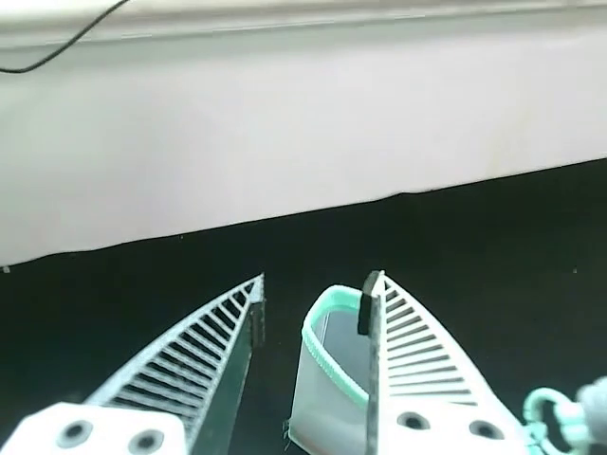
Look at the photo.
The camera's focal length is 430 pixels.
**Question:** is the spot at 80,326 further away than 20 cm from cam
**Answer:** Yes.

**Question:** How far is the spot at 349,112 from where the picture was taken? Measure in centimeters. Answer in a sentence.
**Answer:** From the look of it, the spot at 349,112 is 44.8 cm from the camera.

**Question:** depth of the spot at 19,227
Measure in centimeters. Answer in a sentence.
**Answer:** The picture puts the spot at 19,227 at a depth of 42.4 cm.

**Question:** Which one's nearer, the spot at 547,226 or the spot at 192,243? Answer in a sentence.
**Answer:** Of the spot at 547,226 and the spot at 192,243, the lower depth value goes to the spot at 192,243.

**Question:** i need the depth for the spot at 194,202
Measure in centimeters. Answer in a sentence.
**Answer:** The spot at 194,202 has a depth from the camera of 47.9 cm.

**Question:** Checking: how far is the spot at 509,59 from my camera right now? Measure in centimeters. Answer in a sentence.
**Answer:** Looking through the camera, the spot at 509,59 is about 46.0 cm away.

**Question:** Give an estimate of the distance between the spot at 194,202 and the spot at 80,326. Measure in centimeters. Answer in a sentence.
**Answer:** The spot at 194,202 and the spot at 80,326 are 17.0 cm apart.

